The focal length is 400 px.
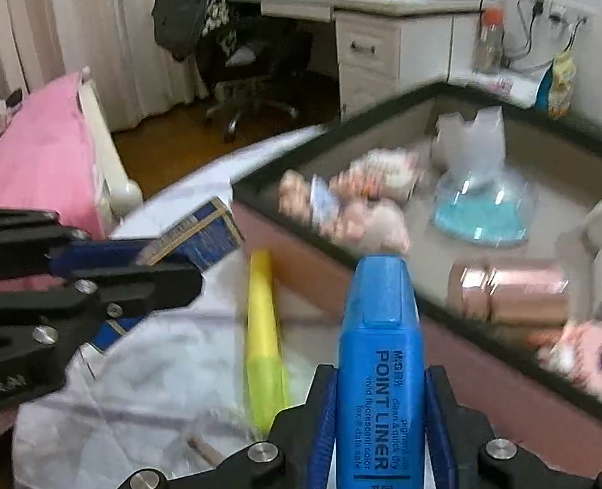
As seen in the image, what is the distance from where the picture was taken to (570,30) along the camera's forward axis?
94.1 cm

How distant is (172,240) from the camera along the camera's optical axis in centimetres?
14.7

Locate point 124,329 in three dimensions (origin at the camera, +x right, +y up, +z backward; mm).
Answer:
(-72, -32, -145)

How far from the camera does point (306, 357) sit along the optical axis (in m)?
0.197

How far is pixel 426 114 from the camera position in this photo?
33.6cm

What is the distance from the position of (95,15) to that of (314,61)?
1.419 m

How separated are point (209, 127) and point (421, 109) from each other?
197.9 centimetres

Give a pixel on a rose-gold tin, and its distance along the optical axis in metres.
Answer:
(506, 288), 0.154 metres

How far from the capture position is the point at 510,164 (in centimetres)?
30.0

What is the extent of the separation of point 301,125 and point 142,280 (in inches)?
75.75

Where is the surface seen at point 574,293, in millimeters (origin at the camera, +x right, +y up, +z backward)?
(163, -27, -195)

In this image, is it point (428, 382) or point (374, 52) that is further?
point (374, 52)

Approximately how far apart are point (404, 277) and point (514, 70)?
1.473 meters

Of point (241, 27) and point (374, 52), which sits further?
point (241, 27)

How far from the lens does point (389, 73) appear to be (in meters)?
1.121

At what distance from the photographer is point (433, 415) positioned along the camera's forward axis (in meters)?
0.087

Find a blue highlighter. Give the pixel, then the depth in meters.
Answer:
(378, 404), 0.098 meters

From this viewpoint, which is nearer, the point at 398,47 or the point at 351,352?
the point at 351,352

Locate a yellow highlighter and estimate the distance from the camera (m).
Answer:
[266,345], 0.181 m

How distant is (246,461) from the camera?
0.237ft
